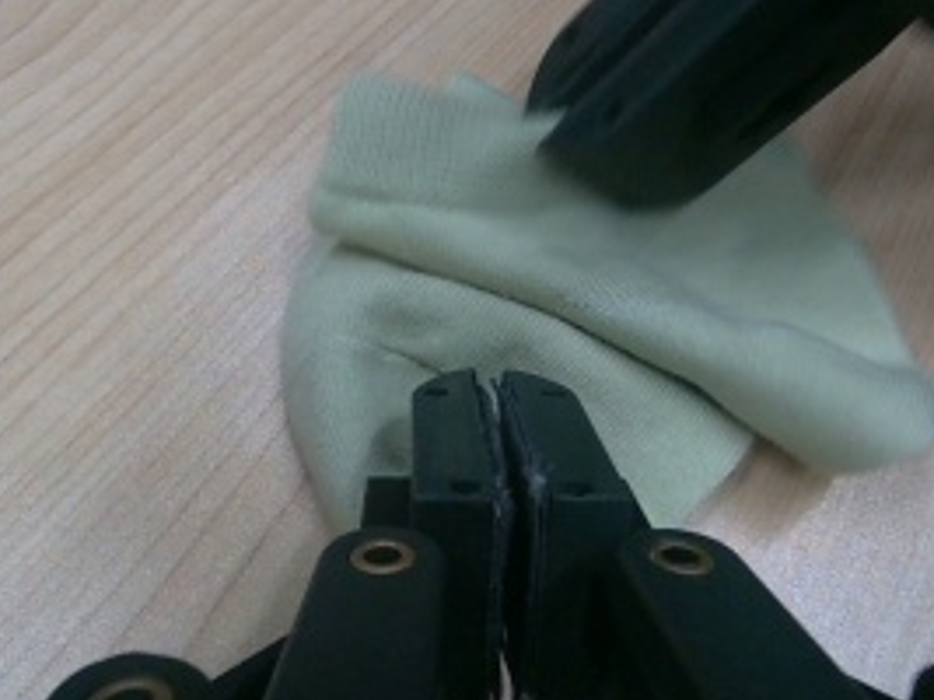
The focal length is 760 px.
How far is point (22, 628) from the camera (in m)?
0.099
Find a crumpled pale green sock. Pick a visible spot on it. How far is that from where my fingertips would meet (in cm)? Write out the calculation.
Where the fingertips would meet: at (485, 457), depth ~ 11.2 cm
Crumpled pale green sock: at (652, 323), depth ~ 10.5 cm
Forward = object depth - fingertip depth = 10.5 - 11.2 = -0.7 cm
Right of the fingertips ~ 2.3 cm
Down from the fingertips ~ -1.9 cm
Total distance = sqrt(forward**2 + right**2 + down**2) = sqrt((-0.7)**2 + 2.3**2 + (-1.9)**2) = 3.1 cm
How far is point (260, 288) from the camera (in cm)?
12.8
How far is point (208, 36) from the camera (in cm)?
15.9
